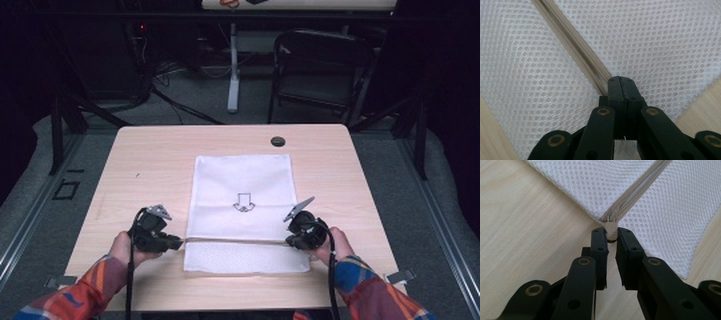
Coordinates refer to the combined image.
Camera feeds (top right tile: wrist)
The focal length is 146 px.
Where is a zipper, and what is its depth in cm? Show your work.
Location: (576, 54)
Edges: (566, 50), (582, 38)
Span in the image = sqrt((582 - 566)^2 + (50 - 38)^2) = 20 px
Actual span ≈ 1.4 cm
Distance = focal length * actual span / span in the image = 146 * 1.4 / 20 = 10.2 cm
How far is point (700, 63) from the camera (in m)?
0.097
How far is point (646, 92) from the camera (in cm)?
9.8
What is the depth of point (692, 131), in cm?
10.8
